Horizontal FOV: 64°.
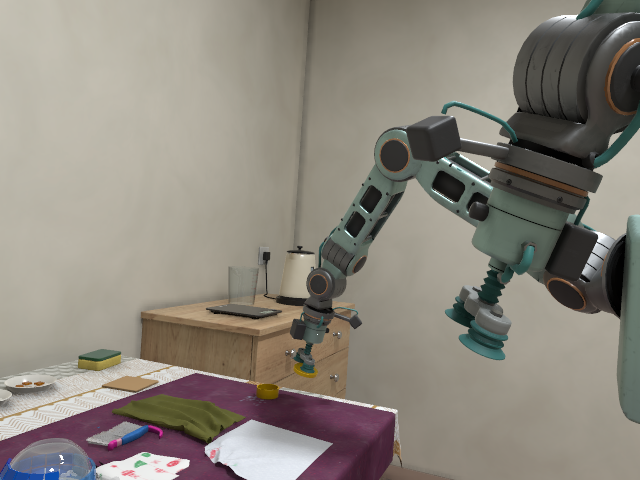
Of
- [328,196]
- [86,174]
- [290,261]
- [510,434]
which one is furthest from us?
[328,196]

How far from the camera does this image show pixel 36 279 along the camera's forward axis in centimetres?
132.6

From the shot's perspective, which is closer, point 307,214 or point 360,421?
point 360,421

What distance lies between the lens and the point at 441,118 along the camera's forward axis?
0.31 meters

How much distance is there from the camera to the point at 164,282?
1.78 m

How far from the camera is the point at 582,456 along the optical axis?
2148 mm

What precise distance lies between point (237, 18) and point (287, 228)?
1012mm

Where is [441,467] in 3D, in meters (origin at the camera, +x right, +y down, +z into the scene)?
(0.562, 1.052, 2.373)

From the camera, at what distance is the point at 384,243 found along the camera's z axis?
8.222 ft

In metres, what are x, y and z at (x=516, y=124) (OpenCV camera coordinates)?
(0.132, -0.078, 0.346)

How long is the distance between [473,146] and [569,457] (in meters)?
2.29

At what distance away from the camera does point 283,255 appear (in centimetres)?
260.2

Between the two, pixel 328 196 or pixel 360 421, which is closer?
pixel 360 421

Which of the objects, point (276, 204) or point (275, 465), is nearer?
point (275, 465)

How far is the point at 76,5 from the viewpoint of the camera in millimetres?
1385

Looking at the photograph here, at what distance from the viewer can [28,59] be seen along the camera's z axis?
4.159 ft

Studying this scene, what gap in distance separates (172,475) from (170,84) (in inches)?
53.31

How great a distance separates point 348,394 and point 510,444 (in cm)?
76.9

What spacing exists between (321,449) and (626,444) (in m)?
1.79

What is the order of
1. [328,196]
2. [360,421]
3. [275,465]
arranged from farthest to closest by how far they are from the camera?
1. [328,196]
2. [360,421]
3. [275,465]

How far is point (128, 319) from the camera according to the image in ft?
5.37

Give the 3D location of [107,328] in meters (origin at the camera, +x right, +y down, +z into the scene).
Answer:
(-0.645, 0.268, 1.558)

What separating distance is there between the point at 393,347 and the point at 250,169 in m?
1.08
